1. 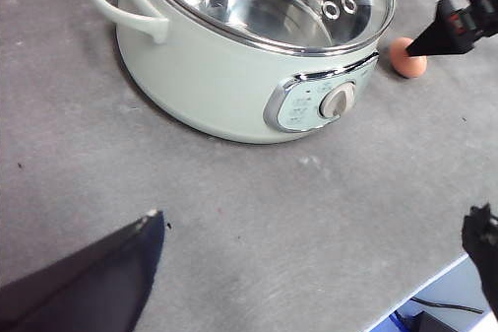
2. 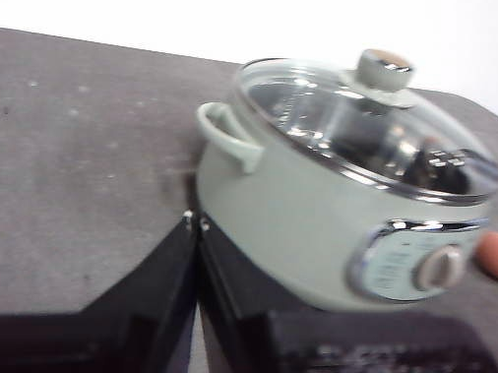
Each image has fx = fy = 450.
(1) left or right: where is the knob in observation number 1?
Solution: right
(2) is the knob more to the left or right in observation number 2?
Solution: right
